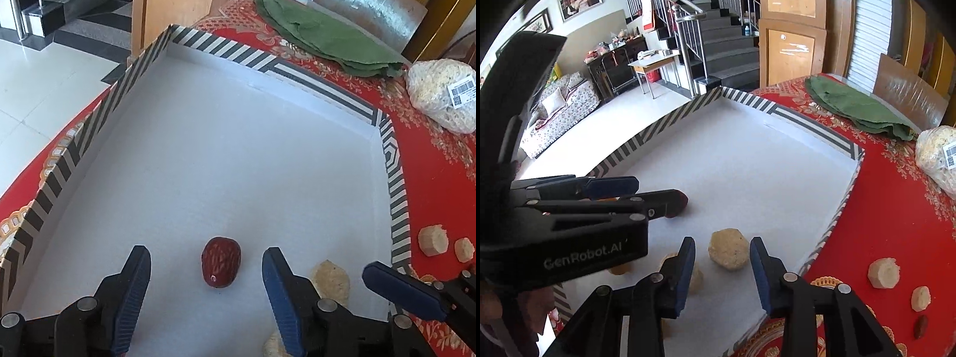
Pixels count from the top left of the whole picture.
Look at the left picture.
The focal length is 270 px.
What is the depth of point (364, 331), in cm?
6.6
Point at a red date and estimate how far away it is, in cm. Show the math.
Pixel: (221, 261)
Opposite edges: (221, 236), (221, 288)
Apparent size = 288 − 236 = 52 px
Actual size ≈ 2.9 cm
Depth = focal length × actual size / apparent size = 270 × 2.9 / 52 = 15.1 cm
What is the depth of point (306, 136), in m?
0.220
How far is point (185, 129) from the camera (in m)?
0.195
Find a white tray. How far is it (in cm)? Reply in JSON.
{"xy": [208, 149], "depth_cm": 19.2}
